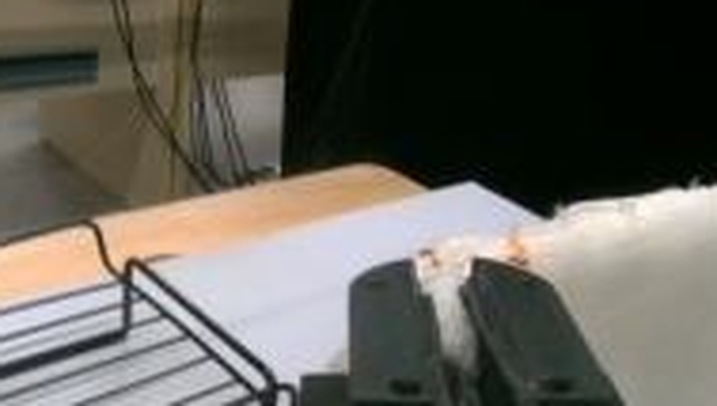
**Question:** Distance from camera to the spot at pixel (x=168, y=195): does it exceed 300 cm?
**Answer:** Nope.

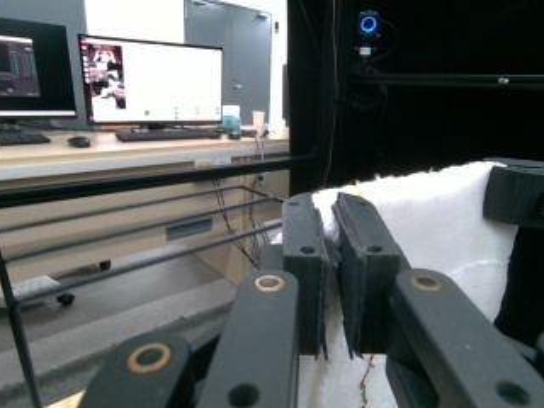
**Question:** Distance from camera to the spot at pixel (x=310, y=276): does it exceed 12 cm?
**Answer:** Nope.

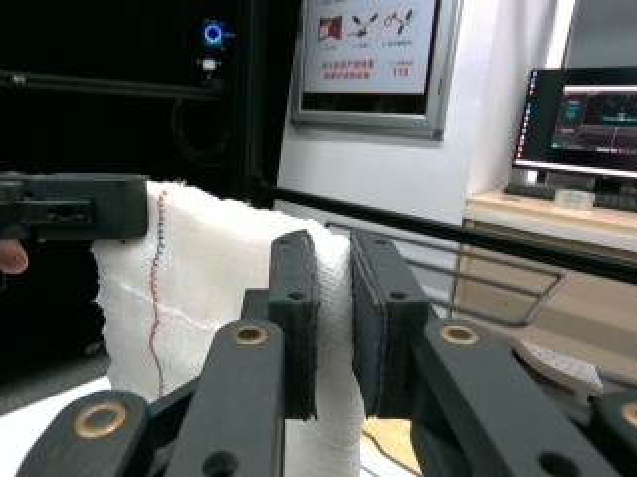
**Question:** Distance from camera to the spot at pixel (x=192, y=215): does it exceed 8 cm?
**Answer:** Yep.

